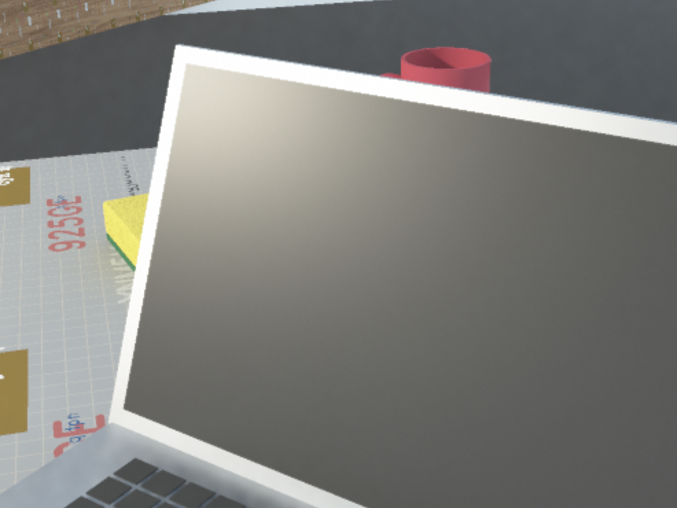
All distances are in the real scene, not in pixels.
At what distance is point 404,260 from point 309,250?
5.2cm

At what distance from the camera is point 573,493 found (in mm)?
448

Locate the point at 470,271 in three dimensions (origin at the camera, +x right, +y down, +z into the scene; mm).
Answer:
(58, 8, 475)

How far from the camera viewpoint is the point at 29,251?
82.7 centimetres

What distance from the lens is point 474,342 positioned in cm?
47.3

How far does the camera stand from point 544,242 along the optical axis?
45.8 centimetres

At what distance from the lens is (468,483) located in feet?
1.55

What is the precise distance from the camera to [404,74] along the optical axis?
927mm

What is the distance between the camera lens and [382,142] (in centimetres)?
50.0

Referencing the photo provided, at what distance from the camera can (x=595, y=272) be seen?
446mm

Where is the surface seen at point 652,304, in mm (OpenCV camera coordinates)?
(127, 20, 433)

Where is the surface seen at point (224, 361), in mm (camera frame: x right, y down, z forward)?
(-58, 55, 546)

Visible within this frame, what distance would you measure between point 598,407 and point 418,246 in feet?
0.35

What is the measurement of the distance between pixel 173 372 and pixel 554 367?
21.0 centimetres

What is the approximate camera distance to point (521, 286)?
463 millimetres
